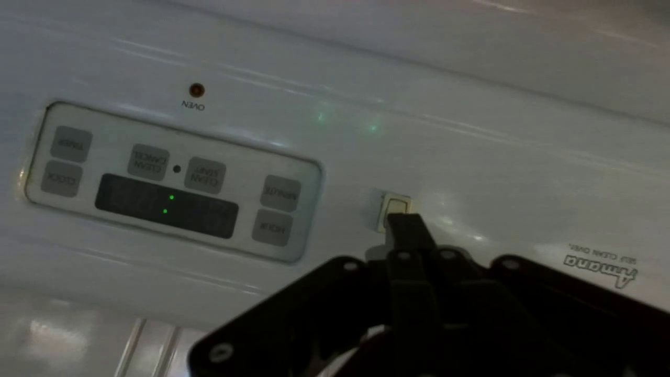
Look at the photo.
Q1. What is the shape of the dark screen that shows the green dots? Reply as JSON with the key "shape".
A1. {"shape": "rectangle"}

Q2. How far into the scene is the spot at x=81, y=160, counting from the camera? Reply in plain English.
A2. Around 196 millimeters.

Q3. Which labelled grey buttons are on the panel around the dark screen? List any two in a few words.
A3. Clock and hour

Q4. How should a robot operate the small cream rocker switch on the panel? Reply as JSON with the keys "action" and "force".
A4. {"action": "press one end of the rocker with a closed fingertip", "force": "gentle"}

